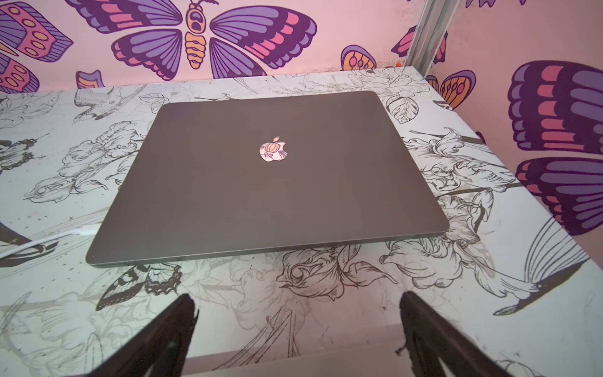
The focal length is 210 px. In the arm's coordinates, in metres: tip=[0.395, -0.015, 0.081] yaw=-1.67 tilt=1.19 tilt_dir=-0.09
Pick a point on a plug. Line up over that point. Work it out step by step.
Plug: at (85, 230)
Where the gripper would land: (299, 335)
Offset right in the image ≈ -0.198 m
Offset up in the image ≈ 0.075 m
Image right, in the arm's axes = (cos(yaw), sin(yaw)) = (cos(-1.67), sin(-1.67)) = (-0.099, -0.995)
Image up, in the arm's axes = (-sin(yaw), cos(yaw)) = (0.995, -0.099)
Move = offset right × image right + offset up × image up = -0.198 × (-0.099, -0.995) + 0.075 × (0.995, -0.099) = (0.094, 0.190) m
Goal = tip + move = (0.395, -0.015) + (0.094, 0.190) = (0.489, 0.175) m
Distance to move = √(0.094² + 0.190²) = 0.212 m
Lined up before moving (within 0.02 m)? 0.212 ≥ 0.02, so no
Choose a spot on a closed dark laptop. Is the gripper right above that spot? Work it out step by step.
Closed dark laptop: at (270, 176)
Where the gripper would land: (299, 335)
Offset right in the image ≈ -0.029 m
Offset up in the image ≈ 0.126 m
Image right, in the arm's axes = (cos(yaw), sin(yaw)) = (cos(-1.67), sin(-1.67)) = (-0.099, -0.995)
Image up, in the arm's axes = (-sin(yaw), cos(yaw)) = (0.995, -0.099)
Move = offset right × image right + offset up × image up = -0.029 × (-0.099, -0.995) + 0.126 × (0.995, -0.099) = (0.128, 0.016) m
Goal = tip + move = (0.395, -0.015) + (0.128, 0.016) = (0.523, 0.001) m
Distance to move = √(0.128² + 0.016²) = 0.129 m
Lined up (within 0.02 m)? 0.129 ≥ 0.02, so no
